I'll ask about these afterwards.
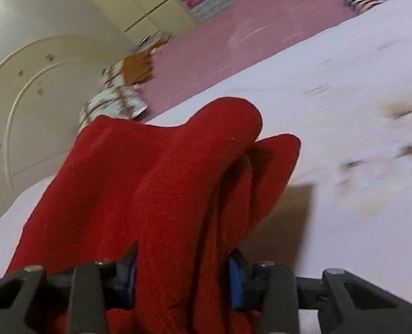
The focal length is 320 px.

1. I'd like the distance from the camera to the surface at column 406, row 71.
0.26 m.
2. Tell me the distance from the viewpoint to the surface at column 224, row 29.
1.60 m.
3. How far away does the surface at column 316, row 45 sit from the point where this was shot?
0.39 m.
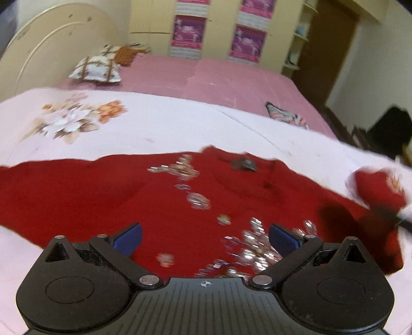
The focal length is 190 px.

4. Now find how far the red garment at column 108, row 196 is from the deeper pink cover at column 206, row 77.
1.21 m.
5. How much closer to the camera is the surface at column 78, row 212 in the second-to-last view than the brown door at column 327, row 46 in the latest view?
1.87 m.
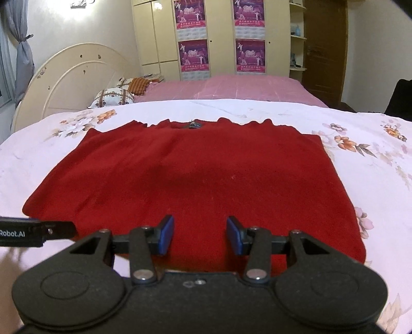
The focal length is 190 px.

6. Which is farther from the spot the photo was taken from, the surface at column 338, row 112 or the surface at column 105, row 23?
The surface at column 105, row 23.
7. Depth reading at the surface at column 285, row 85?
1.47 m.
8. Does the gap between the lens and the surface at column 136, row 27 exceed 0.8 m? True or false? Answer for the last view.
True.
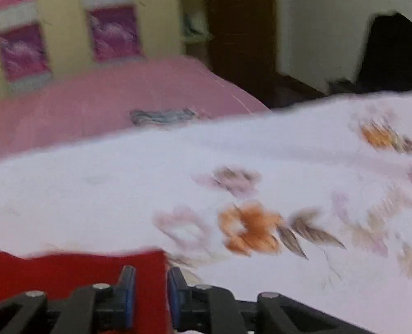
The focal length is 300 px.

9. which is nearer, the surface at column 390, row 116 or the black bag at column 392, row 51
The surface at column 390, row 116.
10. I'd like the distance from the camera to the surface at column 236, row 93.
1.21 m.
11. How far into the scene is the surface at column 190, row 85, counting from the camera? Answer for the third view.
1.81 m.
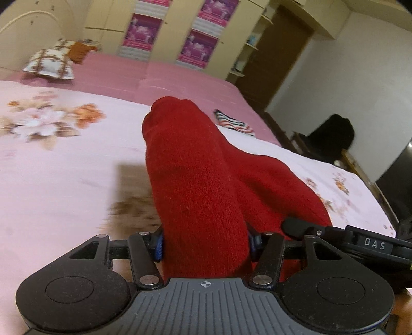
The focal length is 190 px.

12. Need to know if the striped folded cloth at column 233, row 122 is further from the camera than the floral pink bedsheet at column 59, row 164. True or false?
True.
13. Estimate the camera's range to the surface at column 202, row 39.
1.96 m.
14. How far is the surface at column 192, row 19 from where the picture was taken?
1.74 m.
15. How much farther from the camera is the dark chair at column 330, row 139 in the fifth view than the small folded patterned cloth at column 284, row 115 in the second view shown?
1.08 m.
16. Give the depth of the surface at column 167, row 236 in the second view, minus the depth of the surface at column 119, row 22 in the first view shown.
-2.30 m.
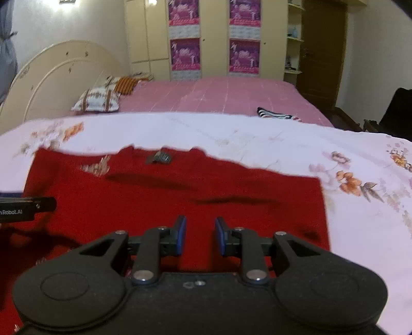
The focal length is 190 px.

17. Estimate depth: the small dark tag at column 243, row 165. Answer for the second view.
0.31 m.
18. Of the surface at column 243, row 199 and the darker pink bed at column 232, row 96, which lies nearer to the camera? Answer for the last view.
The surface at column 243, row 199.
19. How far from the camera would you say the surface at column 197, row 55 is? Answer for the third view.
2.21 m.
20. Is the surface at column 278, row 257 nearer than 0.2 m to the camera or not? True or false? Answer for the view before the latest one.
True.
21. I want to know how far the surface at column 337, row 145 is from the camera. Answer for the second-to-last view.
1.98 m.
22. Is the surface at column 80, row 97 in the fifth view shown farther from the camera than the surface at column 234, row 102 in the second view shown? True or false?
False.
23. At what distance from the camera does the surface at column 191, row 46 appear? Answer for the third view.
2.12 m.
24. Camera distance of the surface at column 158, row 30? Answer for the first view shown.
2.55 m.
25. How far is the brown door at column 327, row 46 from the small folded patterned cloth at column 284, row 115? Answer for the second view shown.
2.48 m.
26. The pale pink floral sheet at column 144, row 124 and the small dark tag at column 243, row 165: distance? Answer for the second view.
0.20 m.
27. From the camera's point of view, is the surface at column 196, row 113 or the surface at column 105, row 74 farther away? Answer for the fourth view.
The surface at column 105, row 74.
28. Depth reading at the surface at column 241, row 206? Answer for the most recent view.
0.20 m.
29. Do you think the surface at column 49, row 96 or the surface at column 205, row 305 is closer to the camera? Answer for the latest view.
The surface at column 205, row 305.
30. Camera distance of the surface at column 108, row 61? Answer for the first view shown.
2.21 m.
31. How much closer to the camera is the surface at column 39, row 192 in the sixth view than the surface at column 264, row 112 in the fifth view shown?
3.30 m.
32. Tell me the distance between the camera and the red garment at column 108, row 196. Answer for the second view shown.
0.23 m.
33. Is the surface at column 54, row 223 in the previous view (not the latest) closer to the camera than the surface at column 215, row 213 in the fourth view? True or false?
True.
